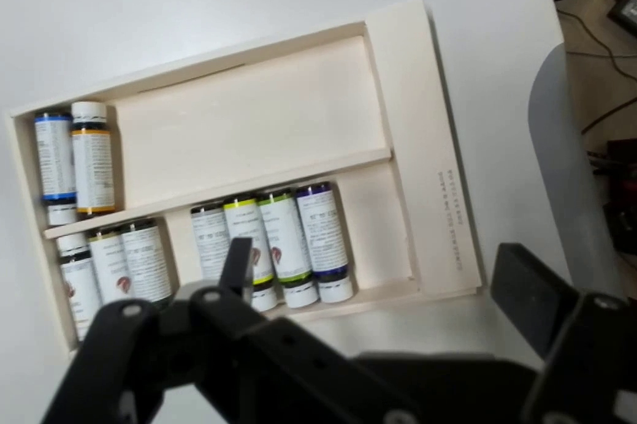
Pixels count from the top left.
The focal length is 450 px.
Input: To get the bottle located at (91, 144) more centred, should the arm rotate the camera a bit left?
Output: yes
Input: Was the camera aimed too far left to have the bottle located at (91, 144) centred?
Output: no
